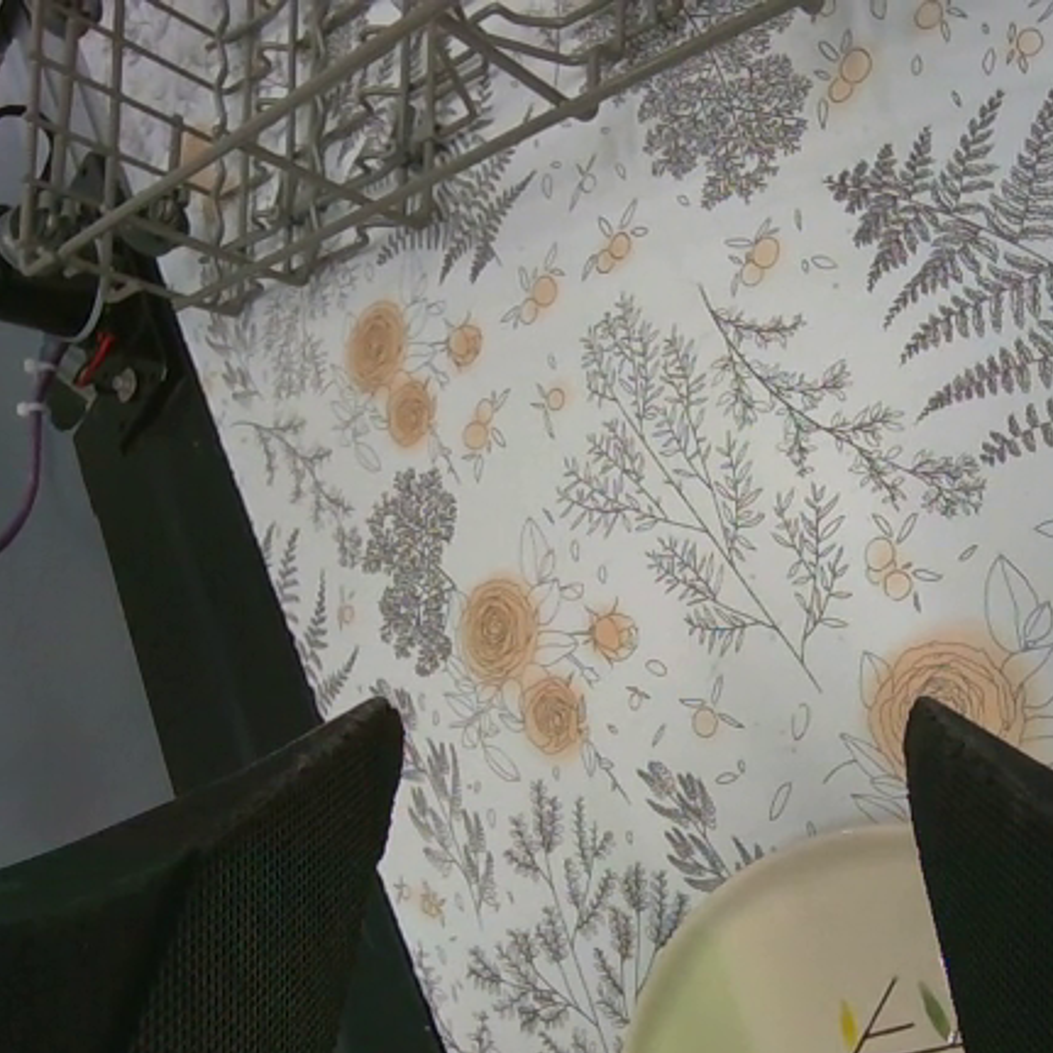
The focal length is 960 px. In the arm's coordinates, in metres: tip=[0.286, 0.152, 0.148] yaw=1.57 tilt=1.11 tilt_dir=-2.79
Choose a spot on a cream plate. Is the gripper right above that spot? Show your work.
Cream plate: at (795, 1044)
Spot straight below the gripper: (943, 718)
Offset right in the image ≈ -0.044 m
Offset up in the image ≈ -0.092 m
Image right, in the arm's axes = (cos(yaw), sin(yaw)) = (cos(1.57), sin(1.57)) = (0.001, 1.000)
Image up, in the arm's axes = (-sin(yaw), cos(yaw)) = (-1.000, 0.001)
Move = offset right × image right + offset up × image up = -0.044 × (0.001, 1.000) + (-0.092) × (-1.000, 0.001) = (0.092, -0.044) m
Goal = tip + move = (0.286, 0.152) + (0.092, -0.044) = (0.378, 0.108) m
Length of the move = √(0.092² + (-0.044)²) = 0.102 m
Lined up (within 0.02 m)? 0.102 ≥ 0.02, so no
